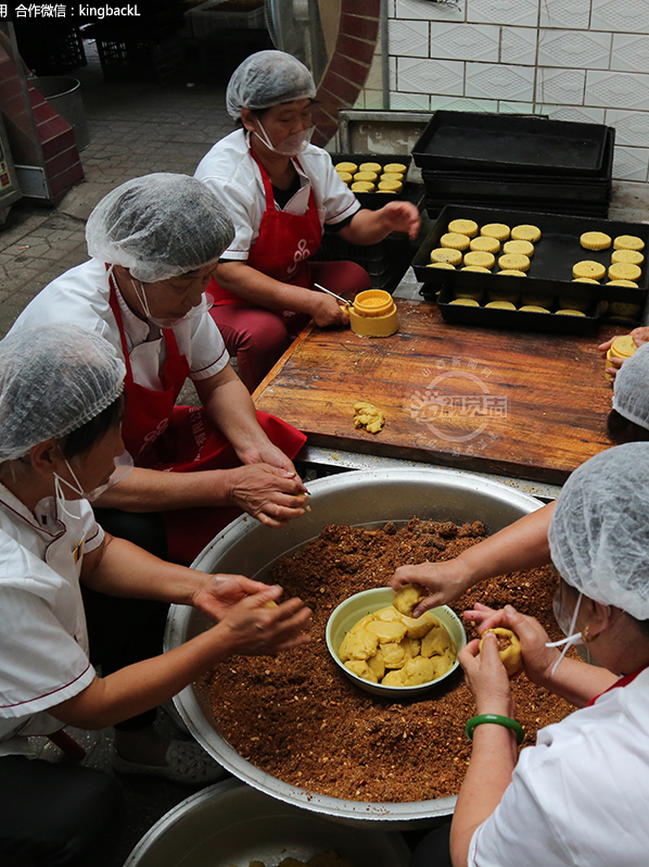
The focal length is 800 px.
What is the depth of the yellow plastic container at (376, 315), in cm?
313.7
